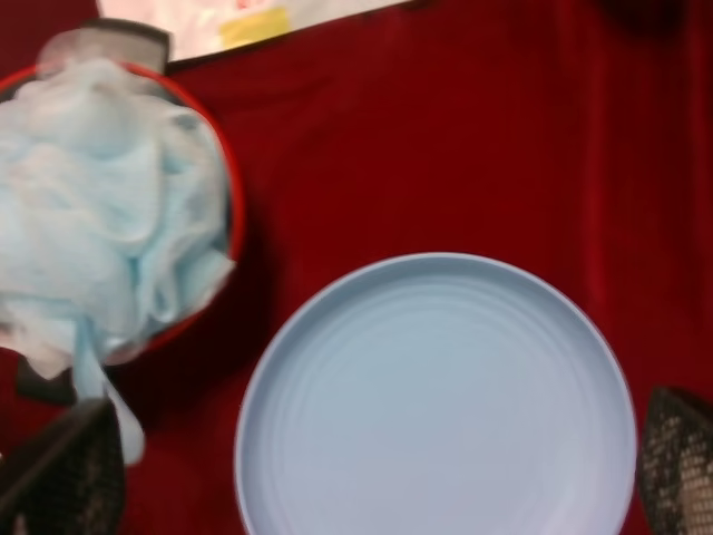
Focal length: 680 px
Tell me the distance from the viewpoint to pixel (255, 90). 39.7 cm
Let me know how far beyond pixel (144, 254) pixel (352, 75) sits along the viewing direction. 11.7 cm
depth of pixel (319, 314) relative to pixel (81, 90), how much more 10.4 cm
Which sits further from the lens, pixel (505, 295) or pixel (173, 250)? pixel (505, 295)
